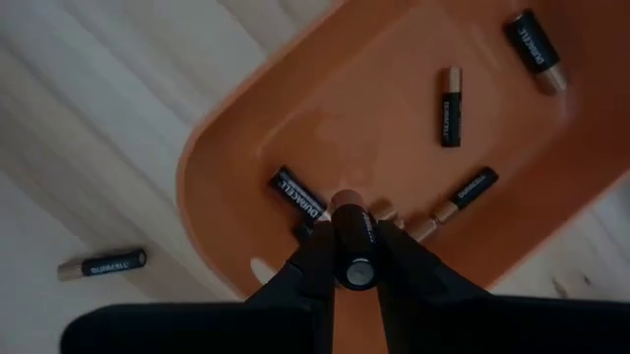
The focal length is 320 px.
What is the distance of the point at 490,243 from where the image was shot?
169 mm

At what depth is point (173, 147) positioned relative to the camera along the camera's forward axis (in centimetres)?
17.3

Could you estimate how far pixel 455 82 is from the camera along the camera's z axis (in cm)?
17.3

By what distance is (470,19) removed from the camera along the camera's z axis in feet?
0.571

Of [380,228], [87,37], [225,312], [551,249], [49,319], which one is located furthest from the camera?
[551,249]

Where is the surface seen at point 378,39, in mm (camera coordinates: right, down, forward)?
(33, -73, 170)

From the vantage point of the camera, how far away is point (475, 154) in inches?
7.47

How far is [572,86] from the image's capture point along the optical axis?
0.180 m

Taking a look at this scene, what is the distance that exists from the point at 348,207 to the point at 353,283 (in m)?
0.032

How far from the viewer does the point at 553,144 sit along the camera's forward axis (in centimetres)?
18.8

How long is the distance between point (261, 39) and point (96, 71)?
3.34 inches

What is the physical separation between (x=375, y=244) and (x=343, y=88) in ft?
0.356

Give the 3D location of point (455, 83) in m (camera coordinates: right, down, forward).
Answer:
(0.075, -0.051, 0.173)

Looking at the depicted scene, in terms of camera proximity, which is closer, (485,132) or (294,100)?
(294,100)

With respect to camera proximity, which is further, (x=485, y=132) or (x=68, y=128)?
(x=485, y=132)

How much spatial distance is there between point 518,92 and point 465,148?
4.4 cm

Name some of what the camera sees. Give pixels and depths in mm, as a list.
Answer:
- dark battery (353, 241): 89 mm
- orange tray (394, 129): 182 mm

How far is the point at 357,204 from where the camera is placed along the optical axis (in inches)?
4.64
